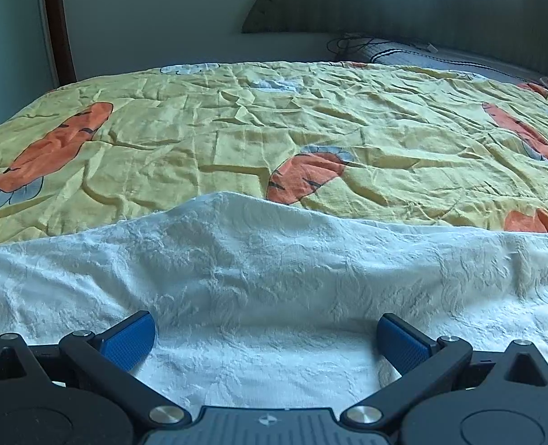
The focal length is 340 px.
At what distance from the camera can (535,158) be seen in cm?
30.4

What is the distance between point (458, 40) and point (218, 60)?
105.7cm

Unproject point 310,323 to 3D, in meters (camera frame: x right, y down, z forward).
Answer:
(0.015, 0.042, 0.136)

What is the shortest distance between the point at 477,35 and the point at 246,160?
153.6 cm

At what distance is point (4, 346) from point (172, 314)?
0.079 metres

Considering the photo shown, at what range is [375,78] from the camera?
499 millimetres

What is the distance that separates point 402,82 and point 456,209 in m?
0.375

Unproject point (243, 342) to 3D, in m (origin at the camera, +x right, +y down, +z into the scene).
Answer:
(-0.012, 0.049, 0.130)

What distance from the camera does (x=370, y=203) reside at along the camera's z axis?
8.63 inches

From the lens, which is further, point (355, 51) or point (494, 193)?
point (355, 51)

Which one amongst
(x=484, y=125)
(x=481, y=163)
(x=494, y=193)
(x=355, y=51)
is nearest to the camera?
(x=494, y=193)

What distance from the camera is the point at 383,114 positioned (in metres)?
0.353

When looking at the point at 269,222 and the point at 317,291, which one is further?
the point at 269,222

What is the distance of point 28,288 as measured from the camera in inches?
5.13

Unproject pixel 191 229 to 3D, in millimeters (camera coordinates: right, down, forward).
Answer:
(-41, 3, 166)

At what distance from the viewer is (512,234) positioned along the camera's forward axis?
0.554ft

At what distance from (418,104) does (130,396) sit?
0.456m

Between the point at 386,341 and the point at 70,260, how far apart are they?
0.154 m

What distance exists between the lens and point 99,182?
23.7 centimetres

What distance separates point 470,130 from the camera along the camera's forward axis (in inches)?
13.56

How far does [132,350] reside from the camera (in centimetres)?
11.0

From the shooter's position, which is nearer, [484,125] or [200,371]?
[200,371]

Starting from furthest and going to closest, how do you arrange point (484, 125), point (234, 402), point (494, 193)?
point (484, 125) > point (494, 193) > point (234, 402)
